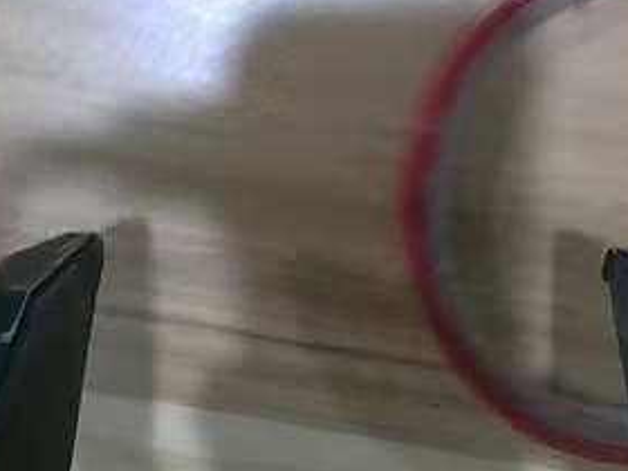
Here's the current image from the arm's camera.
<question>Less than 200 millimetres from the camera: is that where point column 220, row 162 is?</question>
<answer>yes</answer>
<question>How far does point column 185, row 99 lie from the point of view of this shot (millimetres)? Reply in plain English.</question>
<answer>Point column 185, row 99 lies at roughly 163 millimetres from the camera.</answer>
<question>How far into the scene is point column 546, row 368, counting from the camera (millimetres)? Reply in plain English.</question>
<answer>Looking through the camera, point column 546, row 368 is about 173 millimetres away.</answer>
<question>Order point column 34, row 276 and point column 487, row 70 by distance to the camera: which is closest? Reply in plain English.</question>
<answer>Between point column 487, row 70 and point column 34, row 276, the nearer to the camera turns out to be point column 34, row 276.</answer>
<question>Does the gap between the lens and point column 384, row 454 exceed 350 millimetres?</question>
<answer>no</answer>
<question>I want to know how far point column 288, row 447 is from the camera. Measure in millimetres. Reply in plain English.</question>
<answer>The camera sees point column 288, row 447 at a depth of 175 millimetres.</answer>
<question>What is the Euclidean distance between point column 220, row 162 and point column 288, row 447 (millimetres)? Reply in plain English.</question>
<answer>As the crow flies, point column 220, row 162 to point column 288, row 447 is 57 millimetres.</answer>
